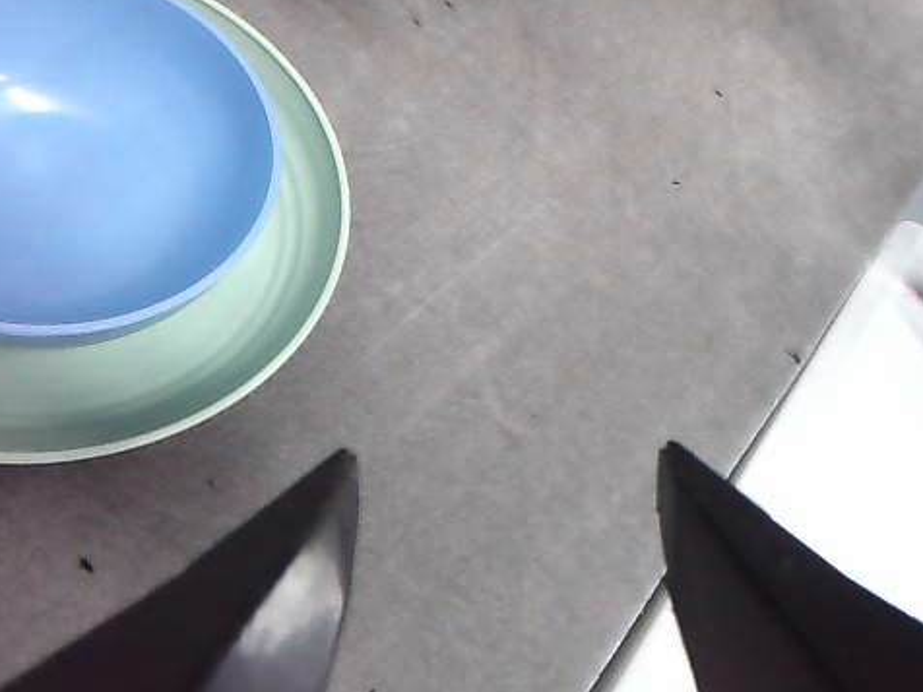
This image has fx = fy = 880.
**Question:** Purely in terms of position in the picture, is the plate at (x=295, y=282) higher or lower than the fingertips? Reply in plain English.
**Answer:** The plate at (x=295, y=282) is higher in the picture.

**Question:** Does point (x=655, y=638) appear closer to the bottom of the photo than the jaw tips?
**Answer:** Yes.

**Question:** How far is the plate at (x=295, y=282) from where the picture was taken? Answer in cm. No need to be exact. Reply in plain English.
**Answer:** Seen from the camera, the plate at (x=295, y=282) lies at a depth of 31 cm.

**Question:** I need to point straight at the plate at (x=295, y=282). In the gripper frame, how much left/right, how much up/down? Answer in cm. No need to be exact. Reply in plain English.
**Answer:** In the gripper's own frame, pointing the fingers straight at the plate at (x=295, y=282) calls for a shift of 8 cm left and 5 cm down.

